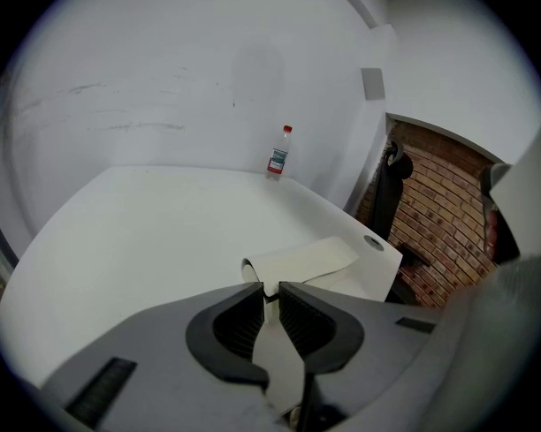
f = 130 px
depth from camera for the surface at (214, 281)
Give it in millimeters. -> Estimated at 143 mm.
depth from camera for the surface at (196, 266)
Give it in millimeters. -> Estimated at 151 mm.
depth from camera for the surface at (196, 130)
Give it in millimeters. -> Estimated at 401 mm.
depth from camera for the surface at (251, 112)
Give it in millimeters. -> Estimated at 457 mm.
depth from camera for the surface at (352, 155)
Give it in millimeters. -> Estimated at 854 mm.
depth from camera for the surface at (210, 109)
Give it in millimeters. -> Estimated at 381 mm.
